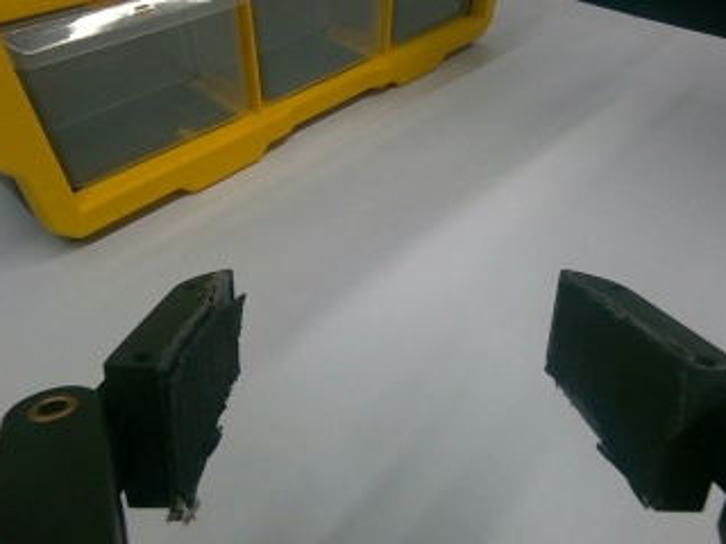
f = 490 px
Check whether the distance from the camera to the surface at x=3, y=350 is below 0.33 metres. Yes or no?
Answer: yes
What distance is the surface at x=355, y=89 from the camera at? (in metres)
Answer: around 0.354 metres
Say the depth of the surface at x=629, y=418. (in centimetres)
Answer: around 8.1 centimetres
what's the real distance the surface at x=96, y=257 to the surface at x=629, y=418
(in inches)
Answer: around 10.0 inches
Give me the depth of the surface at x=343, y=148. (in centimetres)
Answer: around 32.8 centimetres
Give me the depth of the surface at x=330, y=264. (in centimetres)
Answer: around 25.7 centimetres
